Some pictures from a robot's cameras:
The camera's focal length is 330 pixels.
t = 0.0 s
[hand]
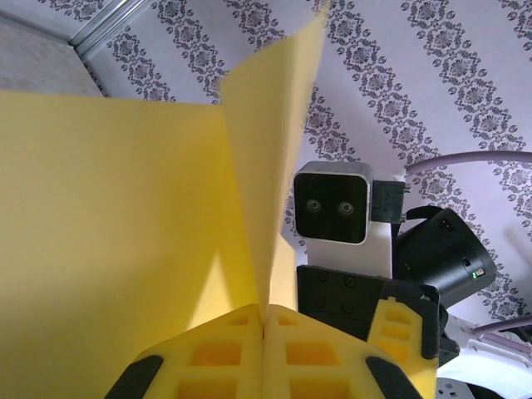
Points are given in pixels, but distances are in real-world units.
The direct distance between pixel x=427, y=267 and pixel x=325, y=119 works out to 48.3 cm.
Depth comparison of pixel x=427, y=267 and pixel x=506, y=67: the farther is pixel x=506, y=67.
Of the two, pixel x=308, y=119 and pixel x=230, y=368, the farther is pixel x=308, y=119.
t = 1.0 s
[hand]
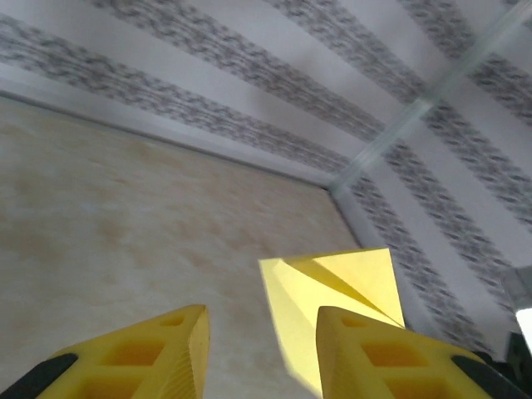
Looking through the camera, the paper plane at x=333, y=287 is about 21.9 cm away.
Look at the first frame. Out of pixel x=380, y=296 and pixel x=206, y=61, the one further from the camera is pixel x=206, y=61.
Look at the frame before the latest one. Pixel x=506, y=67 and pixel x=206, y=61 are 57.1 cm apart.
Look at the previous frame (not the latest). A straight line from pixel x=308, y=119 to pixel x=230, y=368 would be 65.0 cm long.
